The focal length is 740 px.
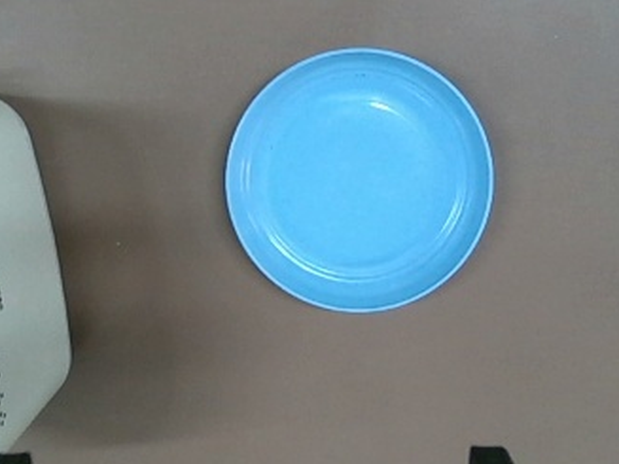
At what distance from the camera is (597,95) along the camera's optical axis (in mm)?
552

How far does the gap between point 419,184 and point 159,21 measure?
0.759ft

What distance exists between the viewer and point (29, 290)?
0.502 metres

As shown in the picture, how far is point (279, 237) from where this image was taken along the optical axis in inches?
22.31

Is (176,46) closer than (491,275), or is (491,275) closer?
(176,46)

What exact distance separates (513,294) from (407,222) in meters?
0.105

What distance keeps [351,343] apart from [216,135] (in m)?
0.197

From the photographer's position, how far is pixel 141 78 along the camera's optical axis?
1.808 ft

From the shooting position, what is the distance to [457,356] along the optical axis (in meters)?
0.596

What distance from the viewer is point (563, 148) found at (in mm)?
561

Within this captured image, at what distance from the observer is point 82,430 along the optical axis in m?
0.611

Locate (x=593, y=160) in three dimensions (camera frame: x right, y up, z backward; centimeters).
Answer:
(21.9, 5.6, -56.3)

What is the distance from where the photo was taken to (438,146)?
0.550 m

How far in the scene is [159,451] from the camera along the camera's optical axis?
615mm

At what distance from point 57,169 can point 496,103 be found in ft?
1.122

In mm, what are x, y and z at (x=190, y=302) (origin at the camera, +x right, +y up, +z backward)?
(-95, -55, -588)

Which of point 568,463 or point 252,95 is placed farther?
point 568,463

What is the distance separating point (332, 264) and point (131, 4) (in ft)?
0.816

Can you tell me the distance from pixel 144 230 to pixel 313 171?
0.141 metres

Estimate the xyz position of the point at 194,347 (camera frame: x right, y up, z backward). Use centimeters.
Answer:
(-9.3, -9.2, -59.6)
